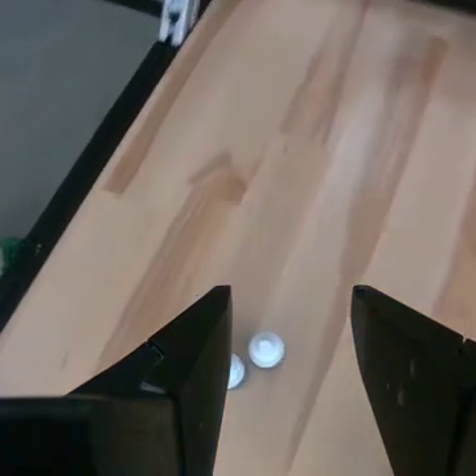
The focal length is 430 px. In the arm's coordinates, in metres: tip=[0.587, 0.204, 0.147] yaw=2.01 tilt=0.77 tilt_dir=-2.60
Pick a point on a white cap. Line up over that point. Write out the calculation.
White cap: pixel (266, 343)
Spot straight below the gripper: (300, 372)
Gap right in the picture ≈ -0.016 m
Gap up in the picture ≈ 0.009 m
Picture right, in the arm's axes = (cos(yaw), sin(yaw)) = (cos(2.01), sin(2.01)) = (-0.425, 0.905)
Picture up, in the arm's axes = (-sin(yaw), cos(yaw)) = (-0.905, -0.425)
Move = gap right · picture right + gap up · picture up = -0.016 · (-0.425, 0.905) + 0.009 · (-0.905, -0.425) = (-0.001, -0.018) m
New position = tip + move = (0.587, 0.204) + (-0.001, -0.018) = (0.586, 0.186) m
Length of the move = √((-0.001)² + (-0.018)²) = 0.018 m
Lined up before moving (within 0.02 m)? 0.018 < 0.02, so yes
